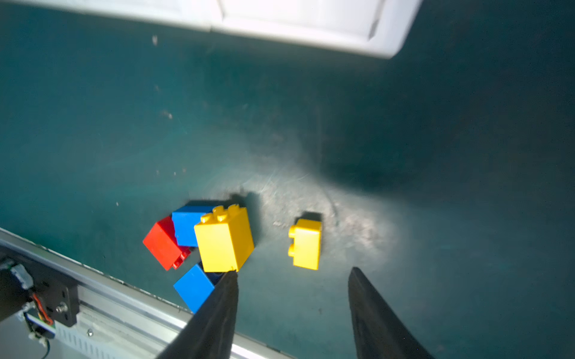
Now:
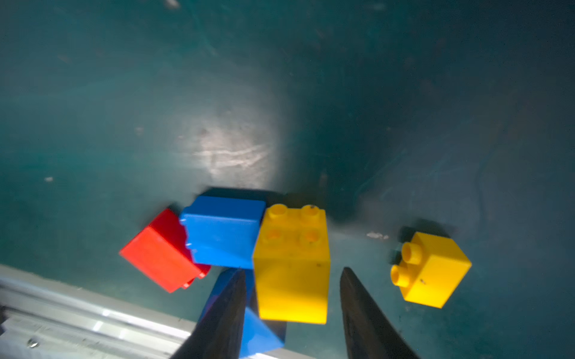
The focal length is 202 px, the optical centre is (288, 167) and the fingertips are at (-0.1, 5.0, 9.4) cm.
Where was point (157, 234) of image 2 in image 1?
[159, 227]
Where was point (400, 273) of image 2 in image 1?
[290, 247]
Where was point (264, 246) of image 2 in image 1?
[202, 222]
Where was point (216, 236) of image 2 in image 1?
[186, 225]
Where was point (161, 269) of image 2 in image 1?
[162, 251]
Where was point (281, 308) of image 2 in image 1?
[211, 261]
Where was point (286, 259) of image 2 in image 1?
[210, 226]
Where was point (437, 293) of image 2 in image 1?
[310, 257]
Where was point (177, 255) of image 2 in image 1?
[169, 241]
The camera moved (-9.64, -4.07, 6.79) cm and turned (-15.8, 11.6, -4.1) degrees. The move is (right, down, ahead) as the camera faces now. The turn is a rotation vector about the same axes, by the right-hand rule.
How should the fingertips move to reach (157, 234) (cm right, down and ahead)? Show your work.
Same point in image 1: (159, 227)
Lens distortion: small
Without the rotation = (159, 227) rotated by (15.8, -11.6, 4.1) degrees = (96, 163)
Shift in y = 163 − 234 = -71 px
Pixels from centre = 163 − 167 = -4 px
Depth = (focal length × move down − pixels from centre × move ahead) / shift = (202 × (-4.07) − (-4) × 6.79) / (-71) = (-822.14 − (-27.16)) / (-71) = -794.98 / (-71) = 11.2 cm
Right of the camera ≈ -7.3 cm
Down from the camera ≈ 3.5 cm
Offset = (right, down, depth) − fingertips = (-7.3, 3.5, 11.2) − (-0.1, 5.0, 9.4) = (-7.2, -1.5, 1.8) cm
Would closing now pinch that exact spot? no
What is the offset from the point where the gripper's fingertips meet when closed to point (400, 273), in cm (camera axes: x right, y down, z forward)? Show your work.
Same point in image 1: (290, 247)
Lens distortion: small
Without the rotation = (290, 247) rotated by (15.8, -11.6, 4.1) degrees = (246, 187)
Shift in x = 246 − 400 = -154 px
Pixels from centre = 246 − 288 = -42 px
Depth = (focal length × move right − pixels from centre × move ahead) / shift = (202 × (-9.64) − (-42) × 6.79) / (-154) = (-1947.28 − (-285.18)) / (-154) = -1662.1 / (-154) = 10.8 cm
Right of the camera ≈ 6.0 cm
Down from the camera ≈ 5.3 cm
Offset = (right, down, depth) − fingertips = (6.0, 5.3, 10.8) − (-0.1, 5.0, 9.4) = (6.1, 0.3, 1.4) cm
Would closing now pinch that exact spot? no
